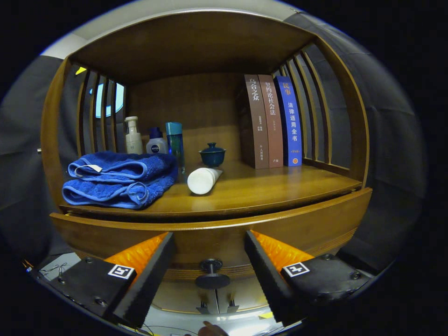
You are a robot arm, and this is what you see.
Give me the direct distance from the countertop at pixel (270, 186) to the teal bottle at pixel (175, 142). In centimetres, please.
around 24.4 centimetres
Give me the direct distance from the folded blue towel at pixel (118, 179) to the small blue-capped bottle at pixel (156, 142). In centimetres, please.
around 22.3 centimetres
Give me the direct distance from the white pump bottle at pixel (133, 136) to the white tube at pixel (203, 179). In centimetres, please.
around 26.9 centimetres
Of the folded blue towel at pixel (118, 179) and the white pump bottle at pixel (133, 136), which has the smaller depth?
the folded blue towel
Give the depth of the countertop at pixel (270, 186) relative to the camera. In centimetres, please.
around 21.8 centimetres
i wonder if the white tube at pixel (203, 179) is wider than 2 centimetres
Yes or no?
yes
